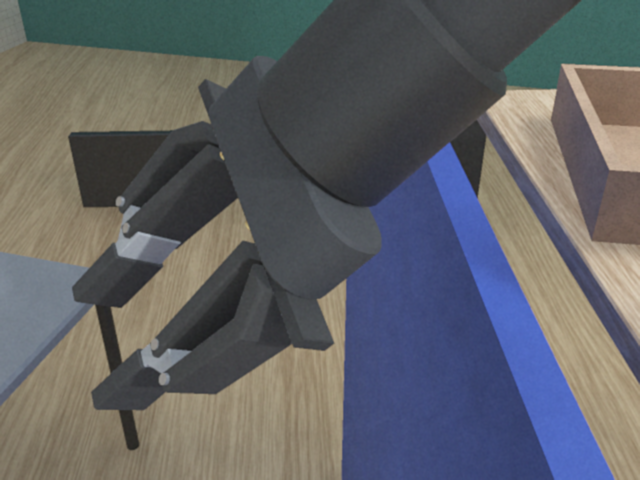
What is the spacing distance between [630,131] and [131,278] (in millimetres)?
737

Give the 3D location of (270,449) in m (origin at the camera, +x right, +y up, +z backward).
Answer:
(-0.110, -0.464, -1.503)

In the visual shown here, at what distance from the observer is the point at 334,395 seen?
1.641m

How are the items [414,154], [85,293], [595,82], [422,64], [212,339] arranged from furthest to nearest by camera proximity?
[595,82], [85,293], [212,339], [414,154], [422,64]

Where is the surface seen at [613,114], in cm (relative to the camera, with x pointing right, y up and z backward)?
(37.3, 15.9, -86.2)

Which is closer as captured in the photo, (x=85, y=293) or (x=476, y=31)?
(x=476, y=31)

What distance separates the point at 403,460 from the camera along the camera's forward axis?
0.559 m

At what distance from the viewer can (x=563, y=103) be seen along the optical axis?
81.9 centimetres

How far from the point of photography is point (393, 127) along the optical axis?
0.207 metres

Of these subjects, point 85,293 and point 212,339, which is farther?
point 85,293

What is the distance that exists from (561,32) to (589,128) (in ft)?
9.490

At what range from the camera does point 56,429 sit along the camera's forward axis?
1552mm

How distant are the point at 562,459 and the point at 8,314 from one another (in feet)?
3.704

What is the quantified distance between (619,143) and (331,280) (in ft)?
2.313

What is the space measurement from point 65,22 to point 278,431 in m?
3.329

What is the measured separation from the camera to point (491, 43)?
199mm

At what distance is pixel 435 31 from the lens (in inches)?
7.54

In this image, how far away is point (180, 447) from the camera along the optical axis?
4.947 feet

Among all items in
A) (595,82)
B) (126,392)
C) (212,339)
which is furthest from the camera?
(595,82)

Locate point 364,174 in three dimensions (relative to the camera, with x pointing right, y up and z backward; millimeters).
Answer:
(14, 21, -218)

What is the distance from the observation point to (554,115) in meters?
0.868

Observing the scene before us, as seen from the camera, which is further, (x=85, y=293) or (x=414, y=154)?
(x=85, y=293)

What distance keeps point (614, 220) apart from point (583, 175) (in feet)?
0.268
